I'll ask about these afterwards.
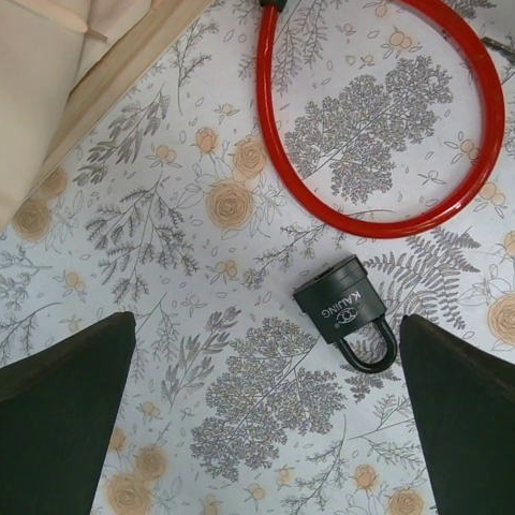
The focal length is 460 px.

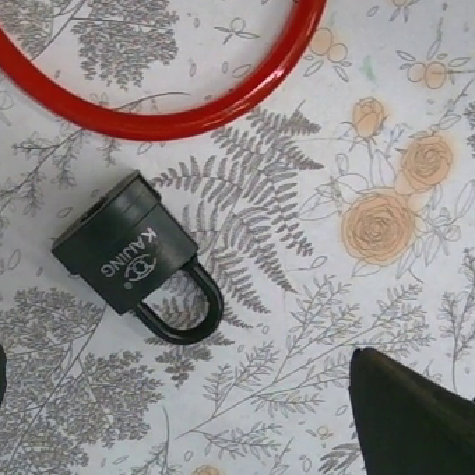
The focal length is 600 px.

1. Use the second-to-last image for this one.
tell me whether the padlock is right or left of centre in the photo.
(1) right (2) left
1
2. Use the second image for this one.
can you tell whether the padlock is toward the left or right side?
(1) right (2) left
2
